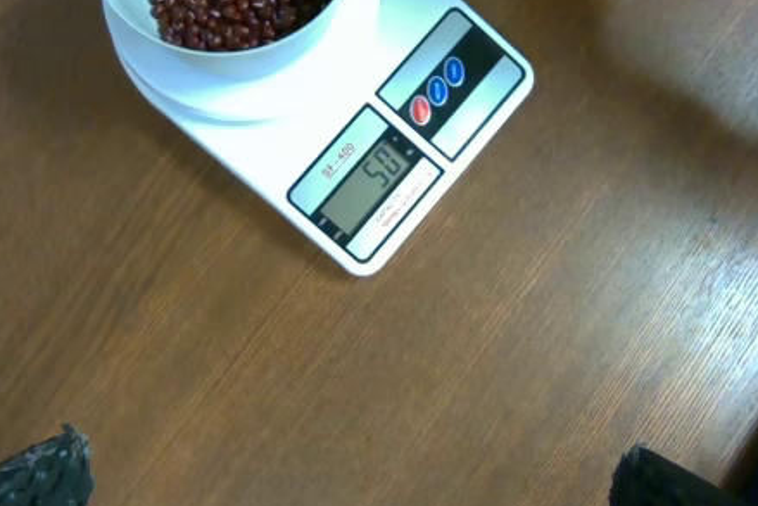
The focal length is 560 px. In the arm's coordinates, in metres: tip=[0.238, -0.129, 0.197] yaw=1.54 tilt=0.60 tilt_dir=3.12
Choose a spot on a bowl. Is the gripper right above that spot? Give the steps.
Bowl: pixel (230, 61)
Where the gripper would land: (360, 393)
Error right in the image ≈ -0.058 m
Error up in the image ≈ 0.145 m
Image right, in the arm's axes = (cos(yaw), sin(yaw)) = (cos(1.54), sin(1.54)) = (0.031, 1.000)
Image up, in the arm's axes = (-sin(yaw), cos(yaw)) = (-1.000, 0.031)
Move = error right * image right + error up * image up = -0.058 * (0.031, 1.000) + 0.145 * (-1.000, 0.031) = (-0.147, -0.054) m
Target = tip + move = (0.238, -0.129) + (-0.147, -0.054) = (0.091, -0.183) m
Length of the move = sqrt((-0.147)^2 + (-0.054)^2) = 0.157 m
Lined up (within 0.02 m)? 0.157 >= 0.02, so no
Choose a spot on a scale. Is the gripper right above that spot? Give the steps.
Scale: pixel (349, 135)
Where the gripper would land: (360, 393)
Error right in the image ≈ -0.007 m
Error up in the image ≈ 0.135 m
Image right, in the arm's axes = (cos(yaw), sin(yaw)) = (cos(1.54), sin(1.54)) = (0.031, 1.000)
Image up, in the arm's axes = (-sin(yaw), cos(yaw)) = (-1.000, 0.031)
Move = error right * image right + error up * image up = -0.007 * (0.031, 1.000) + 0.135 * (-1.000, 0.031) = (-0.135, -0.003) m
Target = tip + move = (0.238, -0.129) + (-0.135, -0.003) = (0.103, -0.132) m
Length of the move = sqrt((-0.135)^2 + (-0.003)^2) = 0.135 m
Lined up (within 0.02 m)? 0.135 >= 0.02, so no
